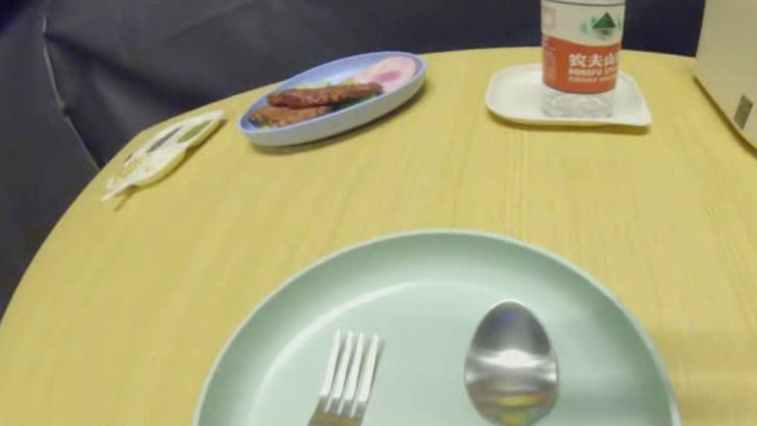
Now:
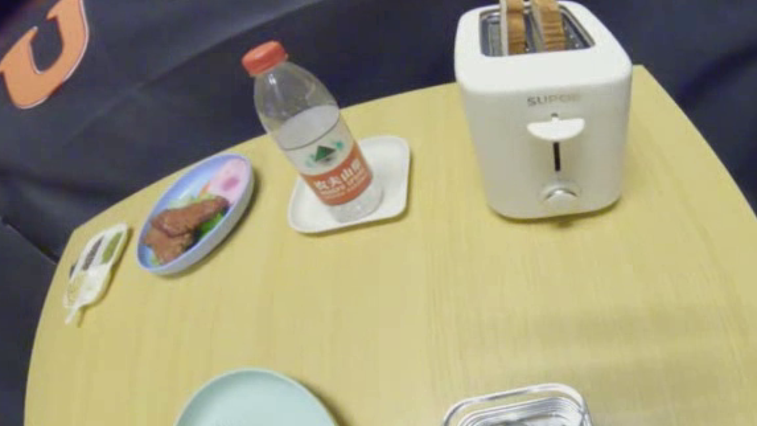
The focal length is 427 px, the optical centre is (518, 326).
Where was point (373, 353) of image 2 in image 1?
[651, 257]
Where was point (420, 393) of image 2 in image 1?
[732, 316]
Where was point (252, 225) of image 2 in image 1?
[422, 114]
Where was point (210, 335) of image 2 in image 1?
[341, 211]
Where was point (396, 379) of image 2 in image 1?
[694, 293]
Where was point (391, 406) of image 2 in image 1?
[693, 328]
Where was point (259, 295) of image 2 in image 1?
[439, 174]
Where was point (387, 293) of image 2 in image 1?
[653, 196]
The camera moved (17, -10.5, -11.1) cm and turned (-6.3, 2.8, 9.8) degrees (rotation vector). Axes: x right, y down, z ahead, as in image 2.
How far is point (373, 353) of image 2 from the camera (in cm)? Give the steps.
Match in image 1: (651, 257)
Lens distortion: too large to triangulate
Depth by eye ≈ 33.3 cm
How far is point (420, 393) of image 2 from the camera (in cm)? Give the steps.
Match in image 1: (732, 316)
Lens distortion: too large to triangulate
Depth by eye ≈ 31.5 cm
